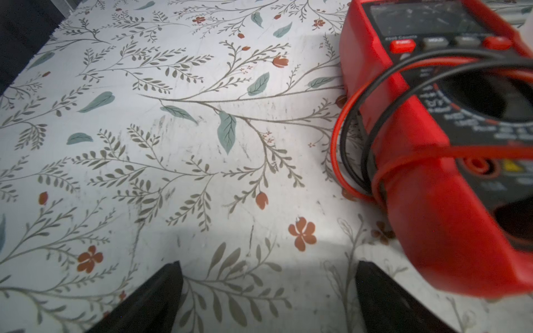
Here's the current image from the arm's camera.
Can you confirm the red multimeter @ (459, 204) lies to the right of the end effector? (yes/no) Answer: Yes.
